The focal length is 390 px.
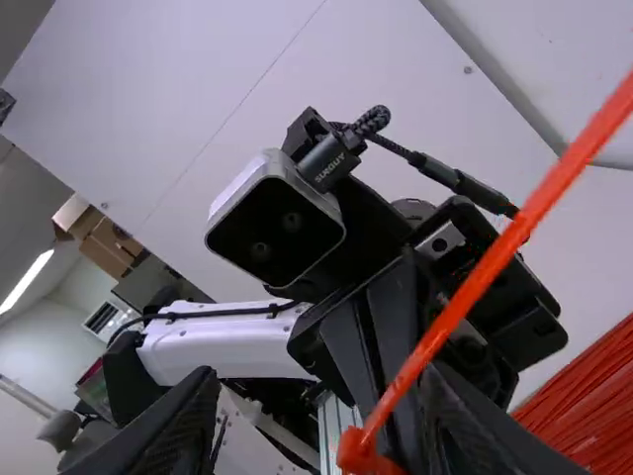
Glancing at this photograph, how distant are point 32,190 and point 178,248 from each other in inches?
74.71

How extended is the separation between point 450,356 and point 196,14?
0.823 metres

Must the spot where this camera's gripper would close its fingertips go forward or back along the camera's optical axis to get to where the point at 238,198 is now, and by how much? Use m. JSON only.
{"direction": "forward", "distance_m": 0.045}

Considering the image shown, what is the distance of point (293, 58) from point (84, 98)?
431 millimetres

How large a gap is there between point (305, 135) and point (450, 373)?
0.106m

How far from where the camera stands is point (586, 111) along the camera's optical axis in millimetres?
687

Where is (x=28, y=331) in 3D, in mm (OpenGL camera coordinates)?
(-2749, -844, -3643)

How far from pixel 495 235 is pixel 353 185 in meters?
0.059

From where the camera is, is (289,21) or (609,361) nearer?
(609,361)

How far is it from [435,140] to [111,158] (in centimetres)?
68.9

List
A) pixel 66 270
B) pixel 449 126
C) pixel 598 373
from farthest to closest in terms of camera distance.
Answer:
1. pixel 66 270
2. pixel 449 126
3. pixel 598 373

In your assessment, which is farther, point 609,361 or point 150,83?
point 150,83

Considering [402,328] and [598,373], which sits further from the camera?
[598,373]

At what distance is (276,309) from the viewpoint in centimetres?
31.7

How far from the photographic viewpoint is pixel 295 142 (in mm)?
155

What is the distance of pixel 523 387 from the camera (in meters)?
0.554

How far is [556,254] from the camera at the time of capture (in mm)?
688

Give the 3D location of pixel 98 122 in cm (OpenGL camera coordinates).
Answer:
(-45.1, 24.7, -79.1)

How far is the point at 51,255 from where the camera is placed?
3185 mm

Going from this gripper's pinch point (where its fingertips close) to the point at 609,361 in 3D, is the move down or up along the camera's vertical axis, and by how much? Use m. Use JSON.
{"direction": "down", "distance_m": 0.115}

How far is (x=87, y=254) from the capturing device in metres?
2.536

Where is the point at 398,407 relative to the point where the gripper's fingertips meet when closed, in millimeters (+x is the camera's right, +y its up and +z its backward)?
(22, -13, -16)

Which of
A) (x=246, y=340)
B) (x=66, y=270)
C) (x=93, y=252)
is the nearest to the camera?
(x=246, y=340)

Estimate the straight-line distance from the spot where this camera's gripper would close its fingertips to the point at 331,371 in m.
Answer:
0.084

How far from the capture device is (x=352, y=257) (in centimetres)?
17.4

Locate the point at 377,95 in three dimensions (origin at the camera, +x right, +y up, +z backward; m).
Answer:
(0.123, 0.303, -0.800)

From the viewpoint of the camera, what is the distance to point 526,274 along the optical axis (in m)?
0.152
